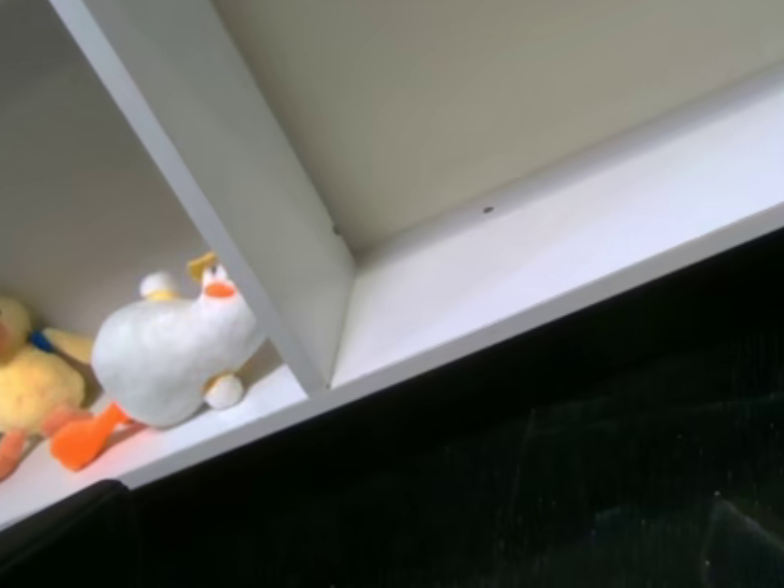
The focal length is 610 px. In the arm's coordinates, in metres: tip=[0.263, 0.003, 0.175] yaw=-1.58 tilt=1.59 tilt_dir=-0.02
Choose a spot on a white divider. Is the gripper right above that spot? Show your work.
White divider: pixel (135, 12)
Going straight down, the gripper lands: below the picture
Offset right in the picture ≈ -0.103 m
Offset up in the picture ≈ 0.259 m
Picture right, in the arm's axes = (cos(yaw), sin(yaw)) = (cos(-1.58), sin(-1.58)) = (-0.009, -1.000)
Picture up, in the arm's axes = (-sin(yaw), cos(yaw)) = (1.000, -0.009)
Move = offset right × picture right + offset up × picture up = -0.103 × (-0.009, -1.000) + 0.259 × (1.000, -0.009) = (0.260, 0.101) m
Goal = tip + move = (0.263, 0.003) + (0.260, 0.101) = (0.523, 0.104) m
Distance to move = √(0.260² + 0.101²) = 0.279 m
Lined up (within 0.02 m)? 0.279 ≥ 0.02, so no
